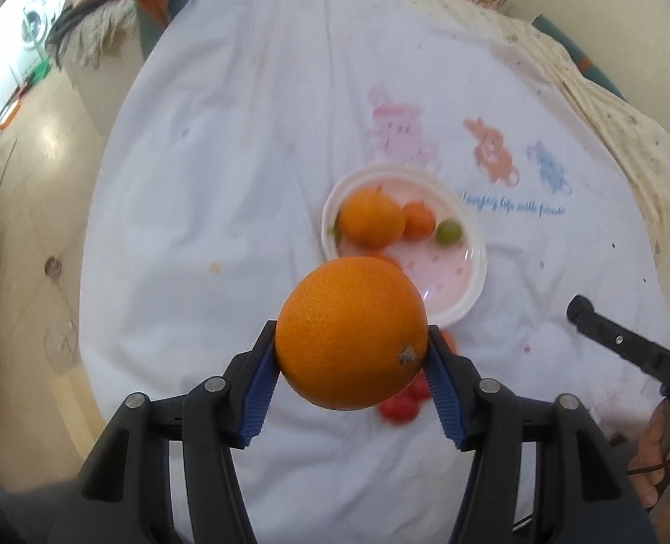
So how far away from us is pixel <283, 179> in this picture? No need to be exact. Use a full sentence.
The distance from the camera to pixel <283, 179> comes out to 0.29 meters.
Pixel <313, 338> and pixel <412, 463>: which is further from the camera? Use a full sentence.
Comparing pixel <412, 463> and pixel <313, 338>, the more distant object is pixel <412, 463>.
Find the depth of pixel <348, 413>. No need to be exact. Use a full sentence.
In camera coordinates, pixel <348, 413> has a depth of 0.24 meters.
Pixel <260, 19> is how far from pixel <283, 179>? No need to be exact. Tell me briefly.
Straight-line distance, pixel <283, 179> to pixel <260, 19>: 0.37 meters.
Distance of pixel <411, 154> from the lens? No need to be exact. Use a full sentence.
The estimated depth of pixel <411, 154> from the camera is 0.36 meters.
